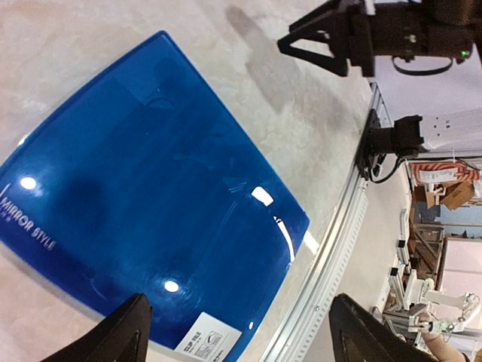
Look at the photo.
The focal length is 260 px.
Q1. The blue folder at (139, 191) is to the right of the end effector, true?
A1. no

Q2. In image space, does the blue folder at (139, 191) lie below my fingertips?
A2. No.

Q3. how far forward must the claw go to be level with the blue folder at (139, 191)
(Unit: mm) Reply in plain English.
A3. The gripper's remaining advance to be level with the blue folder at (139, 191) is 127 mm.

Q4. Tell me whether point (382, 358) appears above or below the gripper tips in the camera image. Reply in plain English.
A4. In the camera image, point (382, 358) is below the gripper tips.

